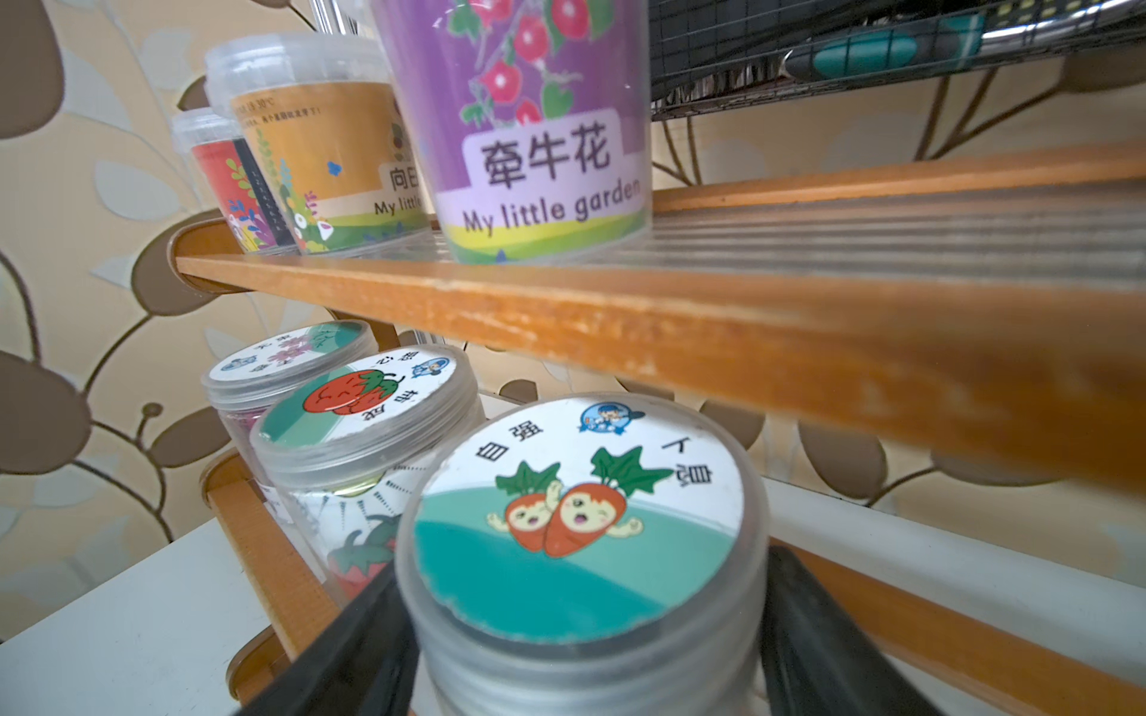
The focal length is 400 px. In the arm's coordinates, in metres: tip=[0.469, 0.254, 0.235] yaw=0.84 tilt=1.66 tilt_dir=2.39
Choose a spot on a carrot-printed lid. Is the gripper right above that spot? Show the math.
Carrot-printed lid: pixel (579, 523)
Spot straight below the gripper: (584, 578)
Error right in the image: about 0.002 m
Error up in the image: about -0.007 m (measured in the arm's xy plane; from this camera angle, the point appears above the landing spot)
Image right, in the arm's axes = (cos(yaw), sin(yaw)) = (cos(0.84), sin(0.84)) = (0.667, 0.745)
Image up, in the arm's axes = (-sin(yaw), cos(yaw)) = (-0.745, 0.667)
Move = error right * image right + error up * image up = 0.002 * (0.667, 0.745) + (-0.007) * (-0.745, 0.667) = (0.007, -0.003) m
Goal = tip + move = (0.469, 0.254) + (0.007, -0.003) = (0.476, 0.251) m
Distance to move = sqrt(0.007^2 + (-0.003)^2) = 0.008 m
Lined up (within 0.02 m)? 0.008 < 0.02, so yes
